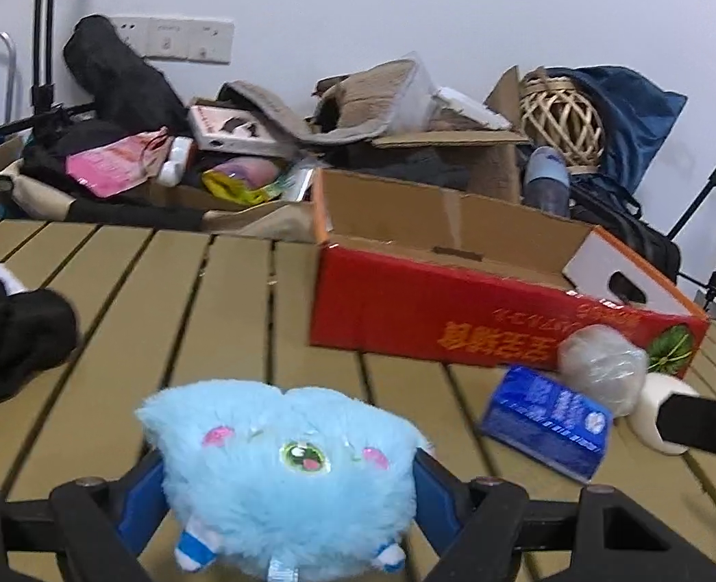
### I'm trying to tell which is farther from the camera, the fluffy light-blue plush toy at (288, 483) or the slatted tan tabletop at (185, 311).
the slatted tan tabletop

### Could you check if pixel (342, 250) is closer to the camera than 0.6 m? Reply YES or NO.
YES

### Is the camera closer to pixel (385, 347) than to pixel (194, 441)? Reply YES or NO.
NO

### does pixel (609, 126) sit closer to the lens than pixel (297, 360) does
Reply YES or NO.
NO

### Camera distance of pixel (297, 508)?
0.115 m

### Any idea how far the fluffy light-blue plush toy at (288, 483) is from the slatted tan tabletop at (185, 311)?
0.259 m

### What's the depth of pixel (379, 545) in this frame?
0.119 m

